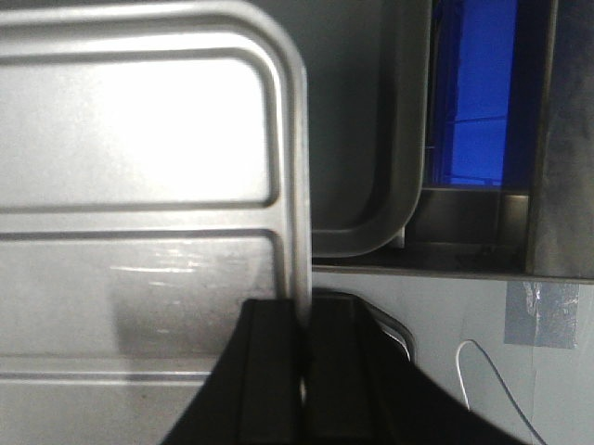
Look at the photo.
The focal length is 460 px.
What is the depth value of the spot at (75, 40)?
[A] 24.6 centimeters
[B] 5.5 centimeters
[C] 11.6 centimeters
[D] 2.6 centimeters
[C] 11.6 centimeters
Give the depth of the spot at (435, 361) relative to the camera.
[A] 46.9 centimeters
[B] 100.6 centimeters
[B] 100.6 centimeters
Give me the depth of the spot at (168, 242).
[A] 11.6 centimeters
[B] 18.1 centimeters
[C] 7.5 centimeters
[A] 11.6 centimeters
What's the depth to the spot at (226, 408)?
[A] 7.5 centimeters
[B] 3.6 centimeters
[A] 7.5 centimeters
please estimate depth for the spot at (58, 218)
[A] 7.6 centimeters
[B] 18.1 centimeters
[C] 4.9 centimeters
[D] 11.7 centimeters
[D] 11.7 centimeters
